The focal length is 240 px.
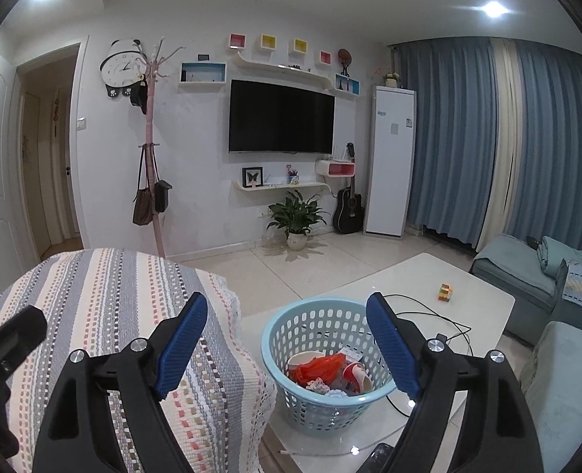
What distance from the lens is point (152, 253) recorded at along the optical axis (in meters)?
1.784

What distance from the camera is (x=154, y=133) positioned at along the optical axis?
1.493 m

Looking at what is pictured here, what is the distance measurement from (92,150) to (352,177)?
2.591 m

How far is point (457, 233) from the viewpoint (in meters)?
2.210

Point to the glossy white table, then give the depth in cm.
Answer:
[479,294], 88.1 cm

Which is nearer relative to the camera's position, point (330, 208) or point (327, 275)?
point (327, 275)

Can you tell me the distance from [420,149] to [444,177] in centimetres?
45.1

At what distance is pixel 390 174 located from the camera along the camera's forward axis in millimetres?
2400

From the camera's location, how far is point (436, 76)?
1960 mm

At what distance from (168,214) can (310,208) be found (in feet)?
3.990

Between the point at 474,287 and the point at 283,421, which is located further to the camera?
the point at 474,287

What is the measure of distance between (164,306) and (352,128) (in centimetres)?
266.5

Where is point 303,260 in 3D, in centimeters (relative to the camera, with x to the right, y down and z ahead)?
(10.8, 20.9, 207.8)

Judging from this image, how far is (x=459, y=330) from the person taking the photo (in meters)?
0.689

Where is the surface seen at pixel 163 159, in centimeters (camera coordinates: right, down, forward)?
(-98.8, -60.1, 160.3)

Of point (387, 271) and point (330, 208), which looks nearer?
point (387, 271)

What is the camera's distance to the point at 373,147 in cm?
238.1

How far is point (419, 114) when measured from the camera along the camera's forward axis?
2.291 meters
